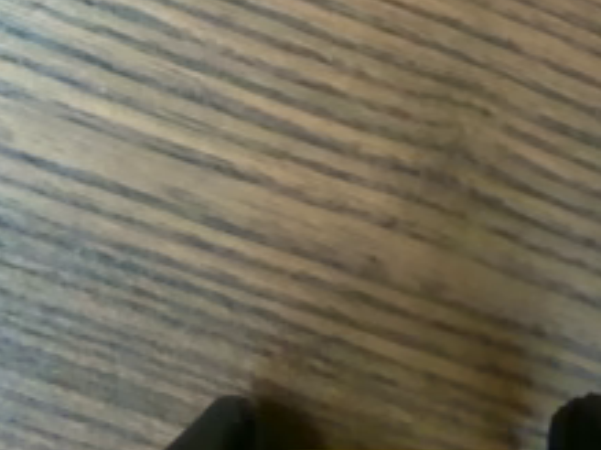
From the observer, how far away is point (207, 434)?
8.6cm

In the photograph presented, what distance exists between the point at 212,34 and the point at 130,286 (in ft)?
0.096

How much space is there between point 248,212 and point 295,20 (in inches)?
0.86

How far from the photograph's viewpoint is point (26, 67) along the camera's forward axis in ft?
0.323

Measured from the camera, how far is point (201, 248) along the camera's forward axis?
10.2 cm

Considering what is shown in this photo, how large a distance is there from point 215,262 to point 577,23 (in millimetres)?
49

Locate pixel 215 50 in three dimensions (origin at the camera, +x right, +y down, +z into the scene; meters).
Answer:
(-0.009, -0.019, 0.098)

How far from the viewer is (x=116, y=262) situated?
102 millimetres

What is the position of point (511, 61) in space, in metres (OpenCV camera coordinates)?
(0.024, -0.018, 0.097)

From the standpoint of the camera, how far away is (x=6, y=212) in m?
0.101

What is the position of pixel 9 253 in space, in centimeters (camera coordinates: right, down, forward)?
(-3.1, 0.3, 10.2)

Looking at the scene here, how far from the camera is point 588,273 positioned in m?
0.101

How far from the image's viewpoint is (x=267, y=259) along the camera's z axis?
0.334 feet

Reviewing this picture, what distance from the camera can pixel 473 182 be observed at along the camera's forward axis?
3.93 inches

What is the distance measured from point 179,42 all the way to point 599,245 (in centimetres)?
5.3

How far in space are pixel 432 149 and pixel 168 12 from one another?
32mm

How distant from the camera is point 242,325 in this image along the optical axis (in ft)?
0.339

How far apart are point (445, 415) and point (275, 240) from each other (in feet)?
0.094
